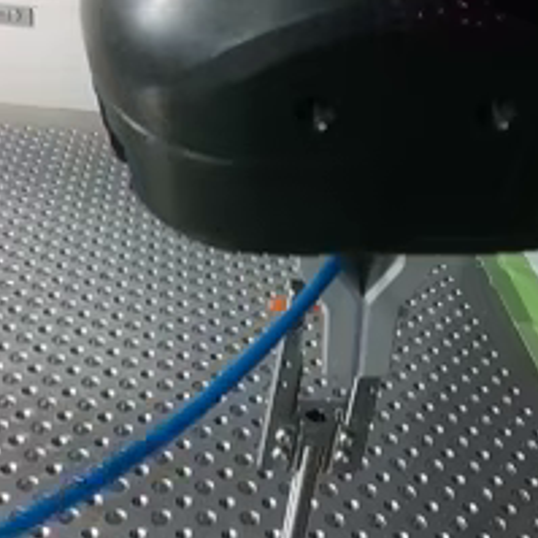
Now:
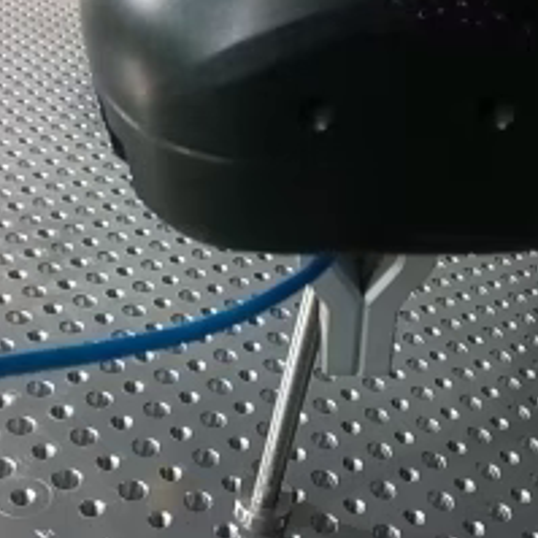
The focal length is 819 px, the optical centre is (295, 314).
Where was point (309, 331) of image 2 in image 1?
out of view
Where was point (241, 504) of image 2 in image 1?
out of view
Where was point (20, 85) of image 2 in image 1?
out of view
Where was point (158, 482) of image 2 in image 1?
out of view
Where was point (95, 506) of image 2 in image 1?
out of view
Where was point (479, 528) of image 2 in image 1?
out of view
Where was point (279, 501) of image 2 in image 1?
out of view
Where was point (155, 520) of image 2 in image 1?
out of view
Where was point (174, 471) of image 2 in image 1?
out of view
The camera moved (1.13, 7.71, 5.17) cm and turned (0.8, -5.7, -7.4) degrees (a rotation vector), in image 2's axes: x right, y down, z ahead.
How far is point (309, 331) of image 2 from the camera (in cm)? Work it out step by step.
Same point in image 1: out of view, so can't triangulate
Depth by eye ≈ 21.5 cm
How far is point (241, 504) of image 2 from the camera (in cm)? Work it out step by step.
Same point in image 1: out of view, so can't triangulate
Depth by eye ≈ 25.2 cm
